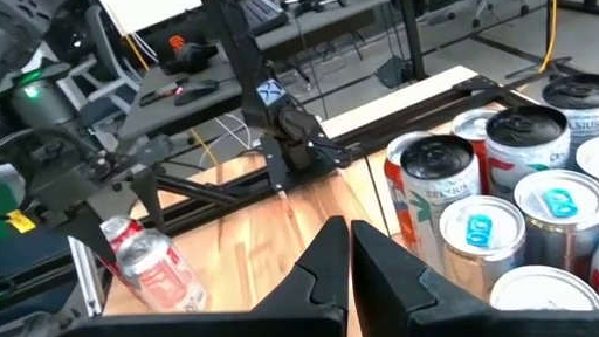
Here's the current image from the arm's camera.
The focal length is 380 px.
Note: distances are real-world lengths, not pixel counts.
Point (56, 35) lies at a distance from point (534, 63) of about 3.5 m.
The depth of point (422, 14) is 3.5 m.
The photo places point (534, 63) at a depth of 2.4 m.
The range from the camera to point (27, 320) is 1.3 m.
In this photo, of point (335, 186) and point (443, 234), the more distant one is point (335, 186).
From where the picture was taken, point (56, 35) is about 3.0 m away.
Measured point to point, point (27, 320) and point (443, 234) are 1.5 m apart.
